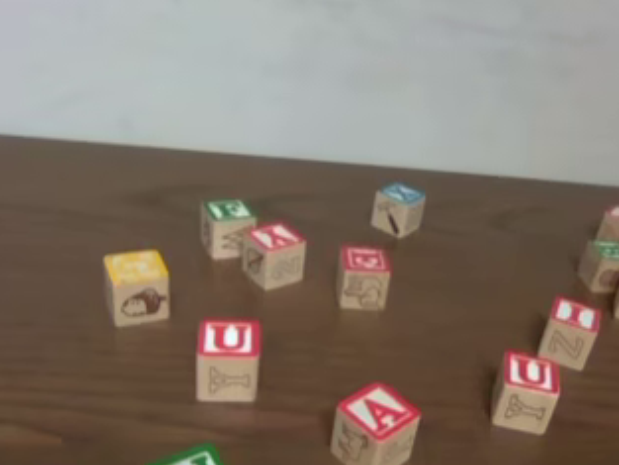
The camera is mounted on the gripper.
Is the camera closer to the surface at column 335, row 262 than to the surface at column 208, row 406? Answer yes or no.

no

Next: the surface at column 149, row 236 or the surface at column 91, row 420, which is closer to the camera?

The surface at column 91, row 420 is the nearer one.

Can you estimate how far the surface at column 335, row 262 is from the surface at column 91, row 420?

Somewhere around 20.4 centimeters.

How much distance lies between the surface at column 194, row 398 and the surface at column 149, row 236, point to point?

Roughly 16.8 centimeters.

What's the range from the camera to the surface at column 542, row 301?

The camera is 44.8 centimeters from the surface at column 542, row 301.

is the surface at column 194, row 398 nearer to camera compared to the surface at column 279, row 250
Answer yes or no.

yes

